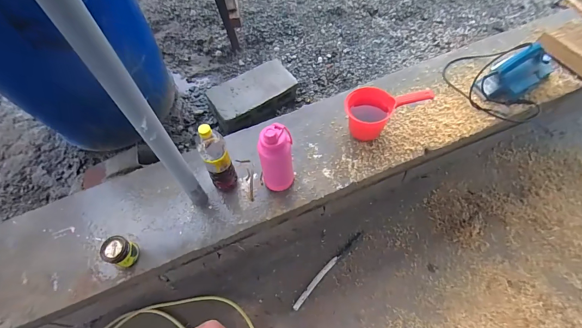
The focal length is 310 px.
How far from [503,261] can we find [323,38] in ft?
4.42

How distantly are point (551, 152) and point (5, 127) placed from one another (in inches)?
104.09

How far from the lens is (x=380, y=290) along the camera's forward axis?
1254 mm

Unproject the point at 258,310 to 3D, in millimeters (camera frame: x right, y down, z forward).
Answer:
(-134, 597, 1229)

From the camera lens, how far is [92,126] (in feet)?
4.20

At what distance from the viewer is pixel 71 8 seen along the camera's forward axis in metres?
0.41

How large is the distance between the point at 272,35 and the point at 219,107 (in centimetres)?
54.1

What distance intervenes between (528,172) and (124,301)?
193.8 centimetres

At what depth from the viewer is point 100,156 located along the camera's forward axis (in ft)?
4.53

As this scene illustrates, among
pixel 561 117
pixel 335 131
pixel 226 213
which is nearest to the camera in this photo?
pixel 226 213

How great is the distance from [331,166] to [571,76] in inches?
37.29

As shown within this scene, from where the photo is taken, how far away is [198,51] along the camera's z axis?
1.63m

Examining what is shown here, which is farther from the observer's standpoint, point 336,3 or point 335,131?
point 336,3

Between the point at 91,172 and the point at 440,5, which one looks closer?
the point at 91,172

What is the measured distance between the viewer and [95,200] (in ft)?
3.09

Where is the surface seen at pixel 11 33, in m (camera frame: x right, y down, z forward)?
(-0.819, -0.380, 0.898)

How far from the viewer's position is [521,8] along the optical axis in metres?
1.95

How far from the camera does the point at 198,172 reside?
1042 millimetres

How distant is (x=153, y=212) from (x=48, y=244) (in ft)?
1.10

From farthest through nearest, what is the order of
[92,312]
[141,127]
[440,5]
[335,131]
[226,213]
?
[440,5] > [92,312] > [335,131] > [226,213] > [141,127]

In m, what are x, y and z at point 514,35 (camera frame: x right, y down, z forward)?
(0.913, -0.523, 1.305)

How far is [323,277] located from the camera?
4.198 feet

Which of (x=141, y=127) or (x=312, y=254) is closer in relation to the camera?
(x=141, y=127)
